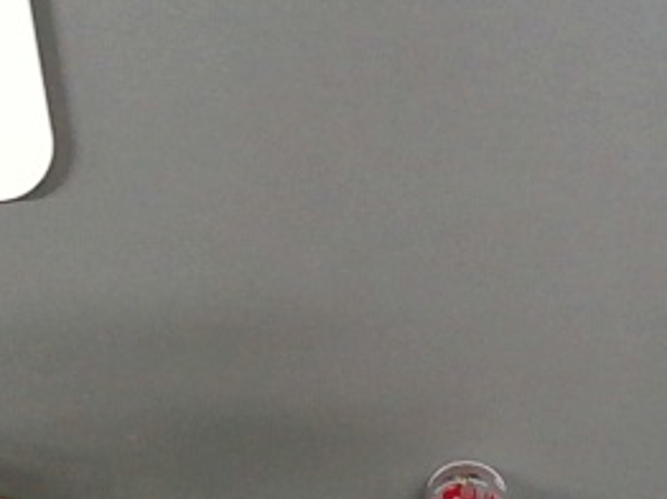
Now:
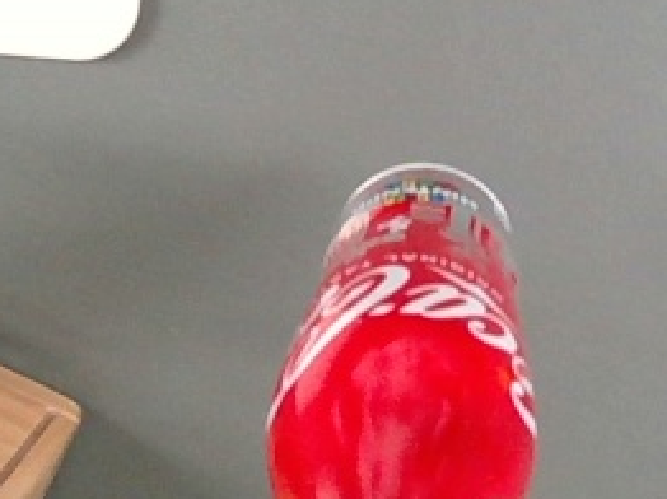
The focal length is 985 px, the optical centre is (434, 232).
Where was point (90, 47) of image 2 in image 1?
[11, 191]
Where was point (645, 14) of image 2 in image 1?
[502, 78]
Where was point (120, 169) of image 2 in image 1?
[61, 293]
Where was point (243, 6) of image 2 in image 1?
[145, 131]
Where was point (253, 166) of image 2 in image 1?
[178, 272]
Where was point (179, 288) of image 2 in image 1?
[130, 395]
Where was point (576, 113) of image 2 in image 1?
[459, 177]
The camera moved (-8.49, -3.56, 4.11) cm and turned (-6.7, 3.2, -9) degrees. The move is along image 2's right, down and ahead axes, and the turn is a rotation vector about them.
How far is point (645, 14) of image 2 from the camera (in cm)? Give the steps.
In image 1: (502, 78)
Lens distortion: small
Corrected for the turn = (502, 78) rotated by (6.7, -3.2, 9) degrees = (481, -33)
Shift in x = 481 - 645 = -164 px
Pixels from centre = 481 - 434 = 47 px
Depth = (focal length * move right - pixels from centre * move ahead) / shift = (985 * (-8.49) - 47 * 4.11) / (-164) = (-8362.65 - 193.17) / (-164) = -8555.82 / (-164) = 52.2 cm
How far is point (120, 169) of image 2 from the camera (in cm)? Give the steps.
In image 1: (61, 293)
Lens distortion: small
Corrected for the turn = (61, 293) rotated by (6.7, -3.2, 9) degrees = (0, 113)
Shift in x = 0 - 120 = -120 px
Pixels from centre = 0 - 434 = -434 px
Depth = (focal length * move right - pixels from centre * move ahead) / shift = (985 * (-8.49) - (-434) * 4.11) / (-120) = (-8362.65 - (-1783.74)) / (-120) = -6578.91 / (-120) = 54.8 cm
